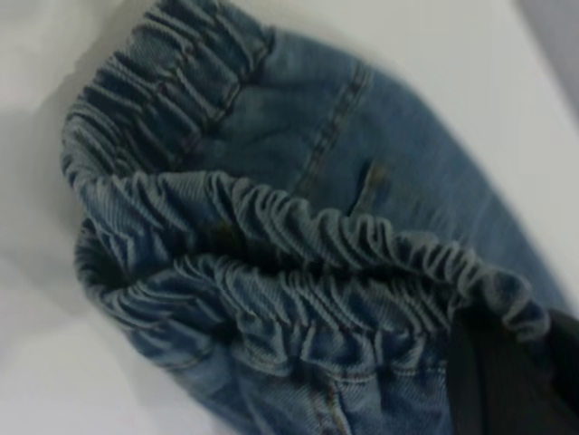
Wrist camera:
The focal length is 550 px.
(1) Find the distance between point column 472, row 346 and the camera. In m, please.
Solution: 0.109m
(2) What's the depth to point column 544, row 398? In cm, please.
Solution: 9.3cm
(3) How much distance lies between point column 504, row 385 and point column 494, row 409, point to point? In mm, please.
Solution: 8mm
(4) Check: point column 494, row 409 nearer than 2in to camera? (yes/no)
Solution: no
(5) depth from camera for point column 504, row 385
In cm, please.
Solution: 9.5cm
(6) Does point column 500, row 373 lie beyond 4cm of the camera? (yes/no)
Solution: yes
